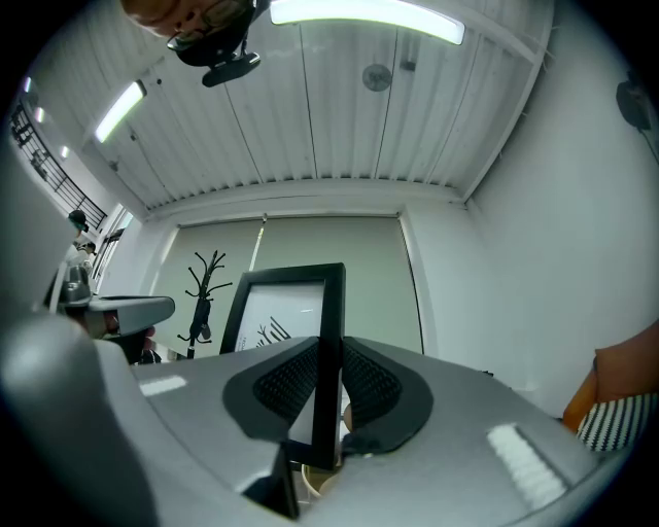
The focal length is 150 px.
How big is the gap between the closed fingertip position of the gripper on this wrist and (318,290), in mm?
34

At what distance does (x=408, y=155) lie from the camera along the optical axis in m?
1.346

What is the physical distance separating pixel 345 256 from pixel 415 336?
1014 mm

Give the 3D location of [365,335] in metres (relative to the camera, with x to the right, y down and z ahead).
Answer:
(0.295, 0.640, 1.244)

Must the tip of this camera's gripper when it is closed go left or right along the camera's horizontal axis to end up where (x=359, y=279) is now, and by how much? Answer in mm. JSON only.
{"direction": "right", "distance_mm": 288}

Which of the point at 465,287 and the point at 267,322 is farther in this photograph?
the point at 465,287

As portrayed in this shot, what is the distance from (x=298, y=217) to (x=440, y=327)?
6.140 ft

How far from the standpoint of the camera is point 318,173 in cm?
166.0

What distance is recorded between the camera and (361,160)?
57.75 inches

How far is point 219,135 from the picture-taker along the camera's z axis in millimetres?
1138

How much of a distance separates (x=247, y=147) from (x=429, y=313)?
2409 mm

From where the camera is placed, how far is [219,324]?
1.324 meters

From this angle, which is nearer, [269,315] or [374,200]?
[269,315]

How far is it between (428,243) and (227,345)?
5.537ft

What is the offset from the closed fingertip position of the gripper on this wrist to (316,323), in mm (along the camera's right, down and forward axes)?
(-4, -5, 7)

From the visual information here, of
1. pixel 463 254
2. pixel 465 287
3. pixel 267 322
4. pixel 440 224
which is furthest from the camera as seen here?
pixel 440 224

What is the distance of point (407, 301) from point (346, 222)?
1083mm

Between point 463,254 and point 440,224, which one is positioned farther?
point 440,224

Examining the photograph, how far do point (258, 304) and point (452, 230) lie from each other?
1996 millimetres

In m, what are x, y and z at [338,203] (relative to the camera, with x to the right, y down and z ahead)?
(0.088, -0.678, 1.755)

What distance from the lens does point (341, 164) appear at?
153.5 cm

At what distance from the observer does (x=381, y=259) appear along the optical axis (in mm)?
1561

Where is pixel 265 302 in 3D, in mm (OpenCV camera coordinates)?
(-58, 37, 129)

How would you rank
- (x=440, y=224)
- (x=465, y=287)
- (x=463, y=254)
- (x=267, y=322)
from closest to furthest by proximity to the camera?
(x=267, y=322) → (x=465, y=287) → (x=463, y=254) → (x=440, y=224)

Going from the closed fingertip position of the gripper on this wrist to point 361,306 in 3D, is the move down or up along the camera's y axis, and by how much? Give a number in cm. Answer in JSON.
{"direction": "down", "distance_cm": 35.8}

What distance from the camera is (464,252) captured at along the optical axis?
4.381 feet

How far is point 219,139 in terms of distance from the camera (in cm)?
117.9
